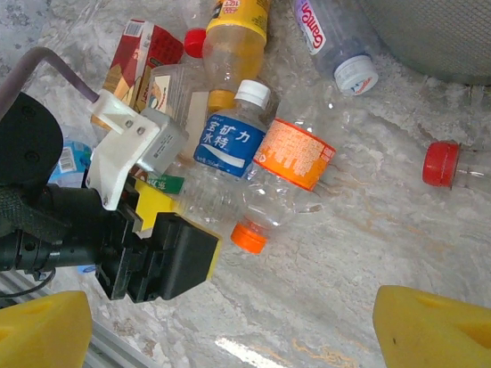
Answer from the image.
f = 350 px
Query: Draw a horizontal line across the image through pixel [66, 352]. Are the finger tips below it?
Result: No.
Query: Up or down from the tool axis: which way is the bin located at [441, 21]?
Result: It's up in the gripper's frame.
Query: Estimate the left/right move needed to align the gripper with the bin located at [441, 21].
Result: My estimate is 12.6 cm to the right.
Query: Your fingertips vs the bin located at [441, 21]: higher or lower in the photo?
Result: In the photo, the fingertips appear lower than the bin located at [441, 21].
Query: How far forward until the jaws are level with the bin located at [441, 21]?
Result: Approx. 15.3 cm.
